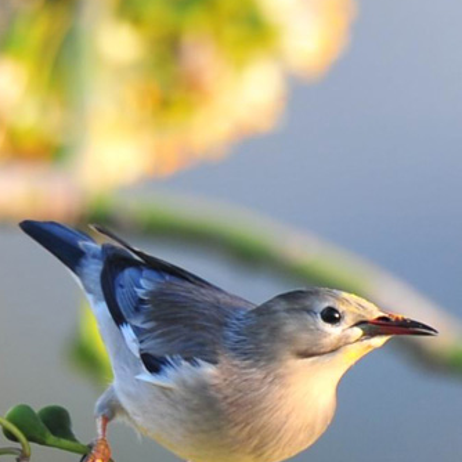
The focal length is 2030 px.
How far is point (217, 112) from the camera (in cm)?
96.0
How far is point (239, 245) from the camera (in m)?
0.84
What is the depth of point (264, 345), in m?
0.71
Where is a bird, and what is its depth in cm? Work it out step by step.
Position in the image: (215, 361)
Endpoints: (20, 224), (331, 419)
Size in pixels = sqrt((331 - 20)**2 + (419 - 224)**2) = 367 px
Actual size ~ 12.8 cm
Distance from the camera = focal length * actual size / size in pixels = 2030 * 12.8 / 367 = 70.8 cm
